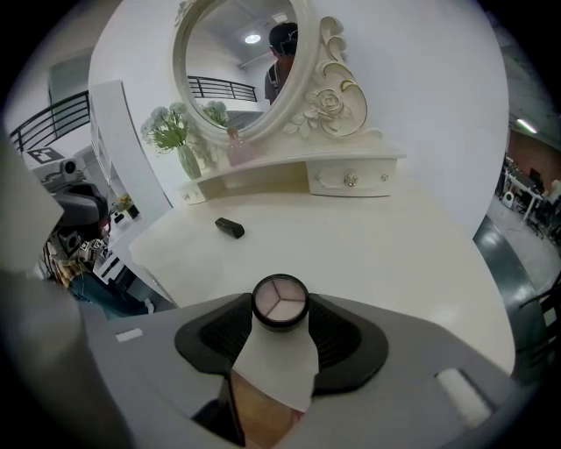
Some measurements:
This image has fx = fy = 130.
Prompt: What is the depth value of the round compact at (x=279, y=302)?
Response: 107 mm

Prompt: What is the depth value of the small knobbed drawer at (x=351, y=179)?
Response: 218 mm

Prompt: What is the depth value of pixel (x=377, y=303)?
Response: 96 mm

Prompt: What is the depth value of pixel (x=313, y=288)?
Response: 127 mm

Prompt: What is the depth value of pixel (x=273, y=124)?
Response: 305 mm

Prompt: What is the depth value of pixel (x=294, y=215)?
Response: 244 mm

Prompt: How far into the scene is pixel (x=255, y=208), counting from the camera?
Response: 306 mm

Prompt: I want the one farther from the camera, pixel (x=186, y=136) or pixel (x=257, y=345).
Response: Pixel (x=186, y=136)

